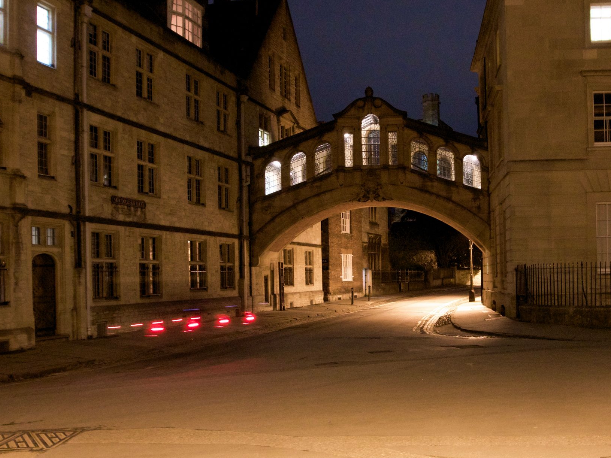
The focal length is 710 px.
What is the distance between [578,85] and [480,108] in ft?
34.4

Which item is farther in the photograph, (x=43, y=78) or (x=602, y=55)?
(x=602, y=55)

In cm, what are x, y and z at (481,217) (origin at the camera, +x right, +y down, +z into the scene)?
(728, -46, 2920)

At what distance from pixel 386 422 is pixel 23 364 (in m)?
9.64

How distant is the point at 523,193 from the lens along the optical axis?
23069 millimetres

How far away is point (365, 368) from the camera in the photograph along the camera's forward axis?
1288 cm

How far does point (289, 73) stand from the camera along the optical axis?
36.6m

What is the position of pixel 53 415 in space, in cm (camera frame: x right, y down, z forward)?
(-317, 235, 892)

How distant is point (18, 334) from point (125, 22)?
35.1ft

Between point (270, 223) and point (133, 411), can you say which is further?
point (270, 223)

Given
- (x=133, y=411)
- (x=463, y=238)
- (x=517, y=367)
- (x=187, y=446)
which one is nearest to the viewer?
(x=187, y=446)

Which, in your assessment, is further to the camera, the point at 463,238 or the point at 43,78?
the point at 463,238

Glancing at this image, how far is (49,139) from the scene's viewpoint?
19.2m

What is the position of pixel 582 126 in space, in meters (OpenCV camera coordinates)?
(9.04, -3.36, 23.05)

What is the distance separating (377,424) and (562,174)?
17.3 meters

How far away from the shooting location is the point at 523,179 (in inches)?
909

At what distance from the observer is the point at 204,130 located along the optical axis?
90.6 feet

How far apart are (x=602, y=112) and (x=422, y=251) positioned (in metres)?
44.6

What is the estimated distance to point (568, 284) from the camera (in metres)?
22.6

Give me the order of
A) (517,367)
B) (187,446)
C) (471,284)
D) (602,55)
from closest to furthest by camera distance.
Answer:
(187,446)
(517,367)
(602,55)
(471,284)

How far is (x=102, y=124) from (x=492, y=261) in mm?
16204

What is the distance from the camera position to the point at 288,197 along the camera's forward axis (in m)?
30.9

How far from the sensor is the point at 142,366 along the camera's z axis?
15137 millimetres
